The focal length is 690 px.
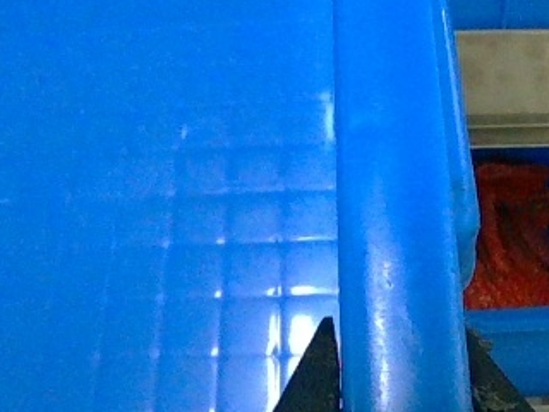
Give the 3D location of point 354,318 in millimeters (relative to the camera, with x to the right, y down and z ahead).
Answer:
(10, 14, 85)

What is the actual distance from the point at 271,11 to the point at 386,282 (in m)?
0.23

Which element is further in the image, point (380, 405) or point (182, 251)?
point (182, 251)

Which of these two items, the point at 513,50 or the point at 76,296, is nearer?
the point at 76,296

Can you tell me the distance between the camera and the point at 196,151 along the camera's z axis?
274 mm

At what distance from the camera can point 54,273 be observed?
262 millimetres

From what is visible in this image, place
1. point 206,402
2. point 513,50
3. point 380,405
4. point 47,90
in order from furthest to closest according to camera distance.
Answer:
point 513,50
point 47,90
point 206,402
point 380,405

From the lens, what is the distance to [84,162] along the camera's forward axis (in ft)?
0.91

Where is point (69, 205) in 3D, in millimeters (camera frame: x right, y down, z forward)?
(-78, -1, 272)

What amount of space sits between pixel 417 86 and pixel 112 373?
0.589ft

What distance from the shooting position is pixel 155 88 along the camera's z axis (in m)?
0.29

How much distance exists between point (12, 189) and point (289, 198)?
0.11m

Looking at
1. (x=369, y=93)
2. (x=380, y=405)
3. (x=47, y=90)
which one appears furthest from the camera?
(x=47, y=90)

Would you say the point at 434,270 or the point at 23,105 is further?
the point at 23,105

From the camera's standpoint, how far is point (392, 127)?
0.10 m

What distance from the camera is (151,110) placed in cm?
28.4

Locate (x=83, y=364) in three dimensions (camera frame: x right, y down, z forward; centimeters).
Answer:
(-6.6, 5.5, 24.6)

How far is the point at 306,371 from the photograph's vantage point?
0.278 ft

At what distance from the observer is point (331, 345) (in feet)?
0.29

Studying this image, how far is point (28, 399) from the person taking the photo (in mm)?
244

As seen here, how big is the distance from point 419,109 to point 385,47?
0.040 feet

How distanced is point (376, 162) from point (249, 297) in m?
0.16

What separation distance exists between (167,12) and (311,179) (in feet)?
0.34
